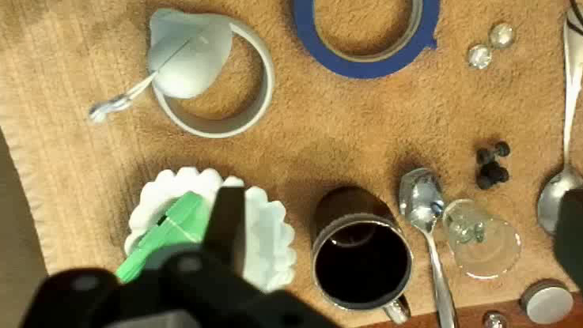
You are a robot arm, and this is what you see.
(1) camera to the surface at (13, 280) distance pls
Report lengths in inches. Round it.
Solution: 54 inches.
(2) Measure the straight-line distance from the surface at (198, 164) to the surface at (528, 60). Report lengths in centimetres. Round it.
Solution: 28 centimetres.
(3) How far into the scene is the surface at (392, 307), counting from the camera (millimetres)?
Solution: 490 millimetres.
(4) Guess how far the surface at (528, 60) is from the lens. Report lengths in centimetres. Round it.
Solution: 46 centimetres.
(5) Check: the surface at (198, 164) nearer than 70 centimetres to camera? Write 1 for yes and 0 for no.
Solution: 1
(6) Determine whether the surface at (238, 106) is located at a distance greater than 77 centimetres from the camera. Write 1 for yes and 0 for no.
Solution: 0
